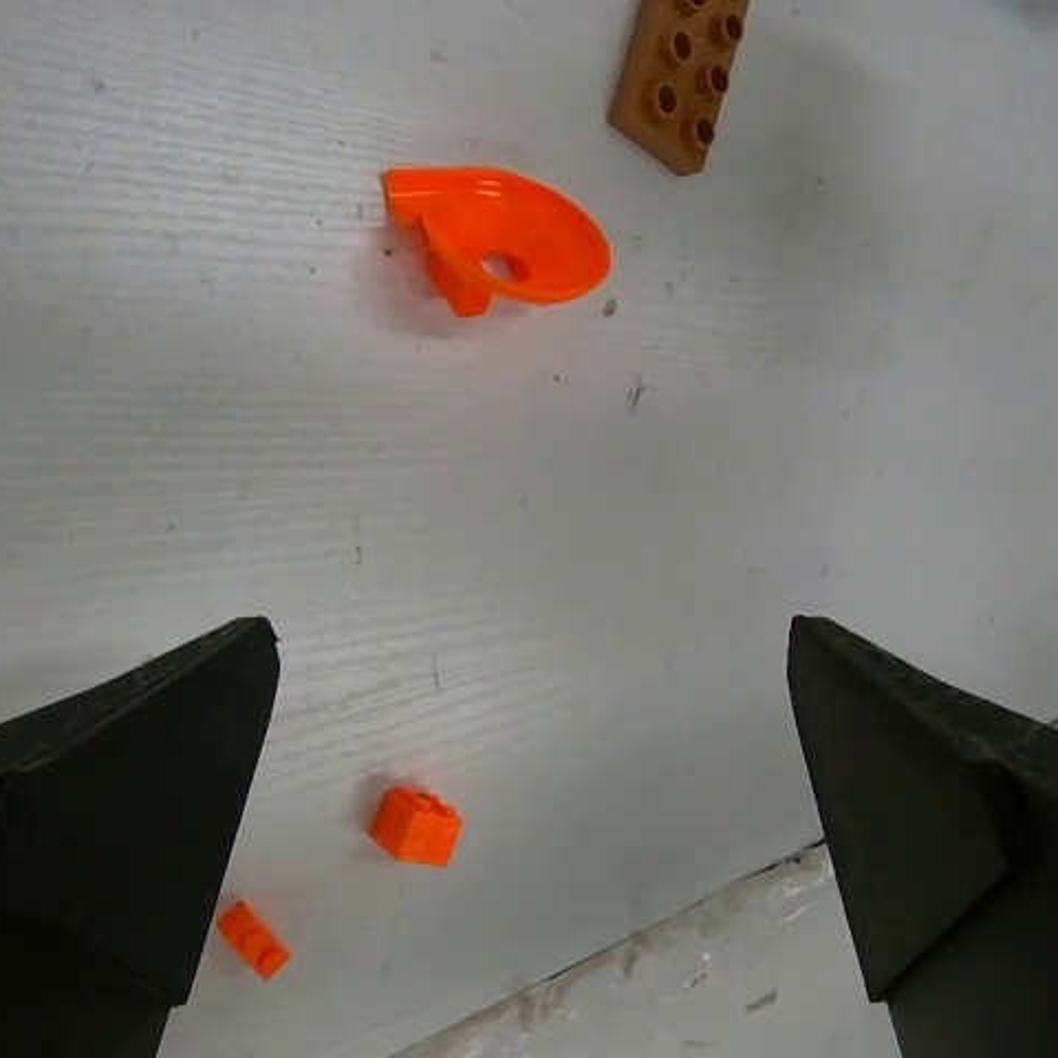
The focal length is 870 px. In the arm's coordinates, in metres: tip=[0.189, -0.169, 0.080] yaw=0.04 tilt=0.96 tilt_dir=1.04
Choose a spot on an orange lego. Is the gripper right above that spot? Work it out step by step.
Orange lego: at (417, 827)
Spot straight below the gripper: (345, 578)
Error right in the picture ≈ 0.012 m
Error up in the picture ≈ -0.064 m
Picture right, in the arm's axes = (cos(yaw), sin(yaw)) = (cos(0.04), sin(0.04)) = (0.999, 0.040)
Picture up, in the arm's axes = (-sin(yaw), cos(yaw)) = (-0.040, 0.999)
Move = error right × picture right + error up × picture up = 0.012 × (0.999, 0.040) + (-0.064) × (-0.040, 0.999) = (0.015, -0.063) m
New position = tip + move = (0.189, -0.169) + (0.015, -0.063) = (0.204, -0.232) m
Length of the move = √(0.015² + (-0.063)²) = 0.065 m
Lined up (within 0.02 m)? 0.065 ≥ 0.02, so no
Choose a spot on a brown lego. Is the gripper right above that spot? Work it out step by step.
Brown lego: at (682, 45)
Spot straight below the gripper: (345, 578)
Error right in the picture ≈ 0.099 m
Error up in the picture ≈ 0.142 m
Picture right, in the arm's axes = (cos(yaw), sin(yaw)) = (cos(0.04), sin(0.04)) = (0.999, 0.040)
Picture up, in the arm's axes = (-sin(yaw), cos(yaw)) = (-0.040, 0.999)
Move = error right × picture right + error up × picture up = 0.099 × (0.999, 0.040) + 0.142 × (-0.040, 0.999) = (0.093, 0.146) m
New position = tip + move = (0.189, -0.169) + (0.093, 0.146) = (0.282, -0.023) m
Length of the move = √(0.093² + 0.146²) = 0.173 m
Lined up (within 0.02 m)? 0.173 ≥ 0.02, so no
